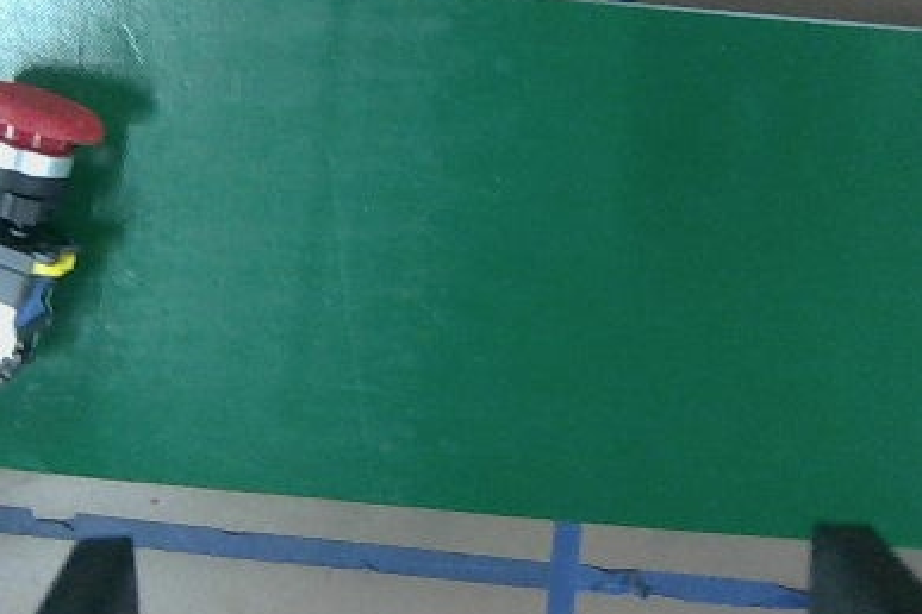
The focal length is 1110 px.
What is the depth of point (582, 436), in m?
0.32
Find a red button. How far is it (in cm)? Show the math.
Position in the image: (27, 117)
Edge pixels: (20, 147), (39, 88)
Span in pixels = sqrt((39 - 20)**2 + (147 - 88)**2) = 62 px
True span ~ 1.8 cm
Depth = focal length * true span / span in pixels = 1110 * 1.8 / 62 = 32.2 cm
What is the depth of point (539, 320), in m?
0.32
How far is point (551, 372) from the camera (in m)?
0.32
